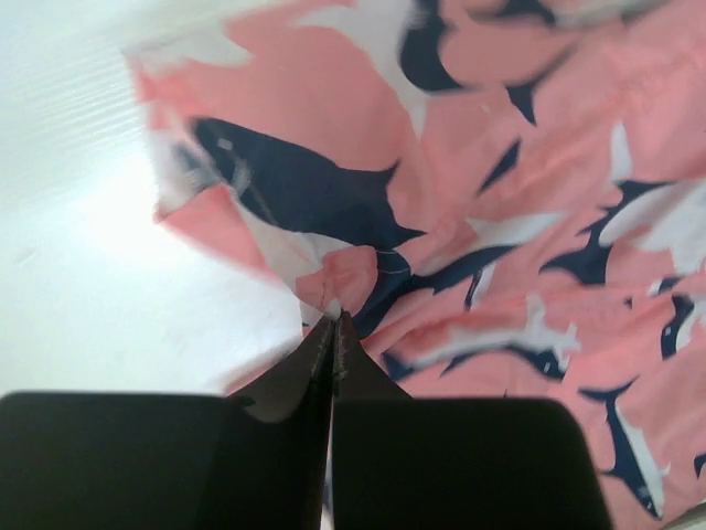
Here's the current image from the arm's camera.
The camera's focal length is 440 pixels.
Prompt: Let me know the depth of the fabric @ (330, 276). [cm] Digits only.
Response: 27.7

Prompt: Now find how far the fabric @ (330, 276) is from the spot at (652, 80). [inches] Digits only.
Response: 9.2

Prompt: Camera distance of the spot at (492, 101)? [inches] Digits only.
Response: 10.3

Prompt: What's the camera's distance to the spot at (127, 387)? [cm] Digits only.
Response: 29.8

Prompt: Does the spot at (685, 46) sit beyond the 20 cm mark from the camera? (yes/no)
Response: yes

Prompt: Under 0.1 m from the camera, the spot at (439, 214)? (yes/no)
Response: no

